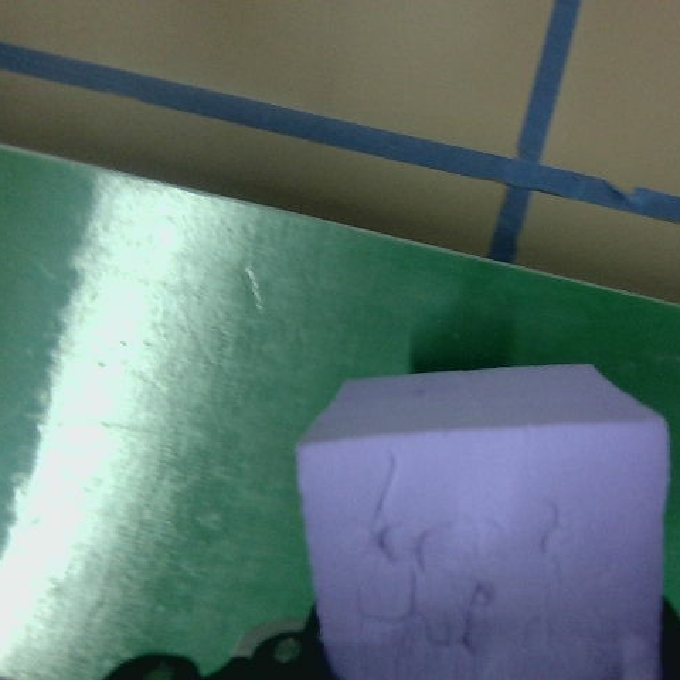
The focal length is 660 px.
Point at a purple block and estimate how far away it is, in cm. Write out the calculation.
Location: (485, 506)
Opposite edges: (306, 522), (662, 522)
Span in pixels = 662 − 306 = 356 px
Physical span ≈ 6.2 cm
Distance = focal length × physical span ÷ span in pixels = 660 × 6.2 ÷ 356 = 11.5 cm
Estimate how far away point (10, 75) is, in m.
0.25
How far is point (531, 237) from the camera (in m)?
0.25
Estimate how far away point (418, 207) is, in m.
0.25
